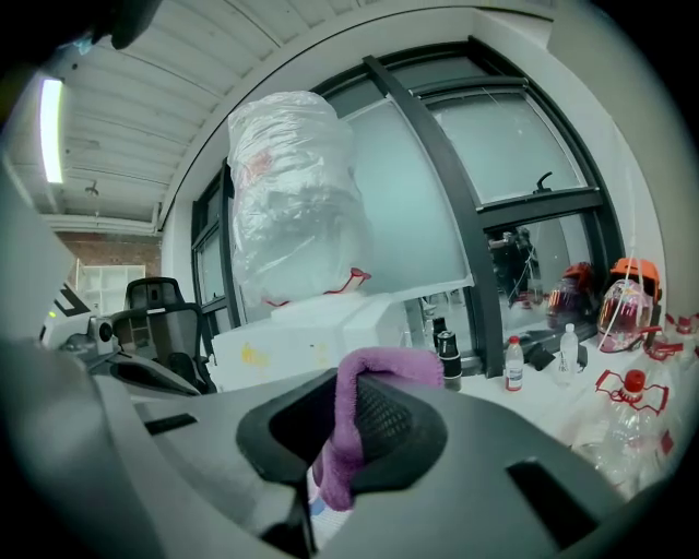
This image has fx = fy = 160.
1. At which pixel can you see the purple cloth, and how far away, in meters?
(347, 431), 0.089 metres
